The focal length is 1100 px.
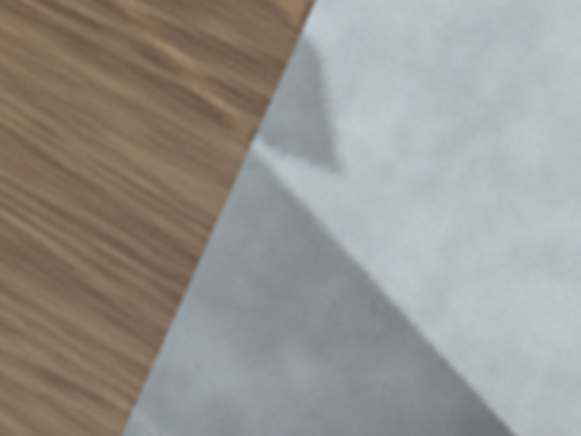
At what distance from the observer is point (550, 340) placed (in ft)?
0.702

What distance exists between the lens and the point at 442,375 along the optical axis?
0.222 meters

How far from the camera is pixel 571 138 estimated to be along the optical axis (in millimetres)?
206

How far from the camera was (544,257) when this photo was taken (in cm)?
21.1

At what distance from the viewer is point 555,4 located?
0.664ft
